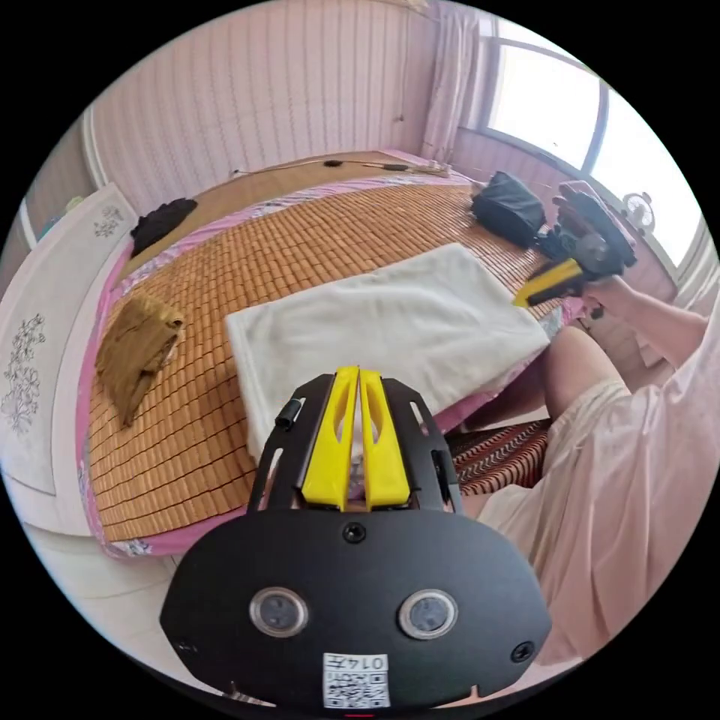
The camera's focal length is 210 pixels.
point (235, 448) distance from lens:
28cm
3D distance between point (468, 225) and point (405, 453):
85cm
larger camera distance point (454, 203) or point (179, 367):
point (454, 203)
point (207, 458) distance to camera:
27cm
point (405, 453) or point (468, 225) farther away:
point (468, 225)
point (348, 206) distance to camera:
63cm
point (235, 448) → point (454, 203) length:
111cm
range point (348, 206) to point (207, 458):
84cm
